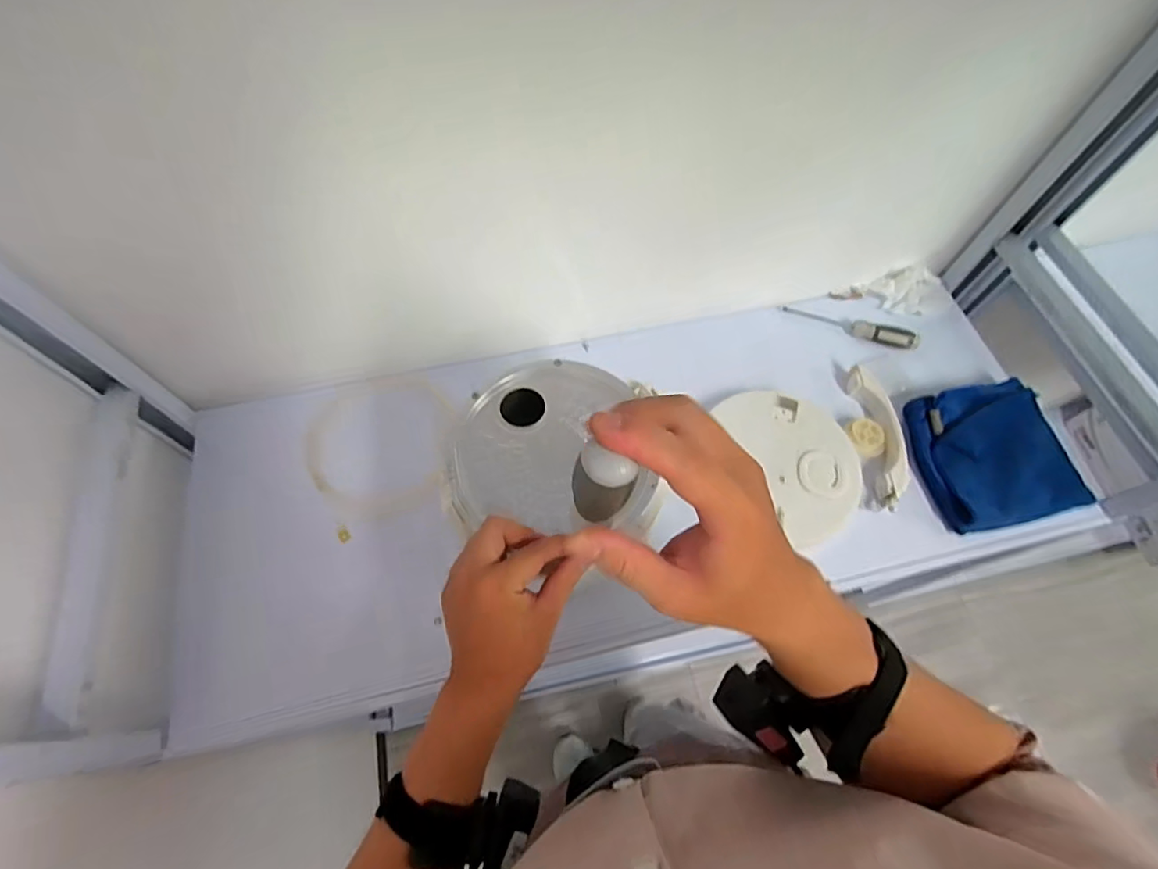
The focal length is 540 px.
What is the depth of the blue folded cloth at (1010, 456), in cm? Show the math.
Opposite edges: (917, 475), (1057, 435)
True size ≈ 18.2 cm
Size in the image = √((1057 - 917)² + (475 - 435)²) = 146 px
Distance from the camera = focal length × true size / size in the image = 540 × 18.2 / 146 = 67.3 cm
